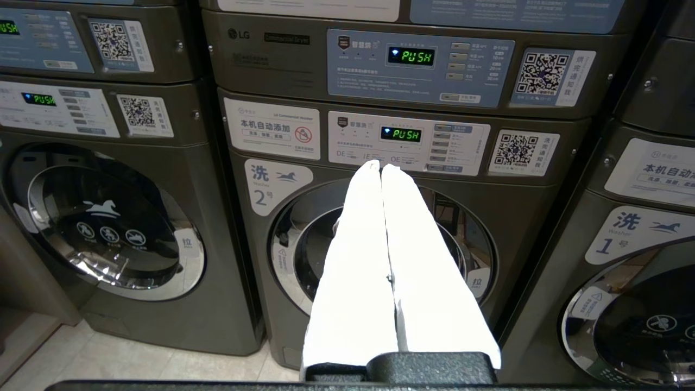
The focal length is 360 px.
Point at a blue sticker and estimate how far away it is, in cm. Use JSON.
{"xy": [529, 15], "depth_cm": 49.7}
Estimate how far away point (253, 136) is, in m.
0.693
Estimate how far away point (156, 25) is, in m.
0.610
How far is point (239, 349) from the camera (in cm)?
121.3
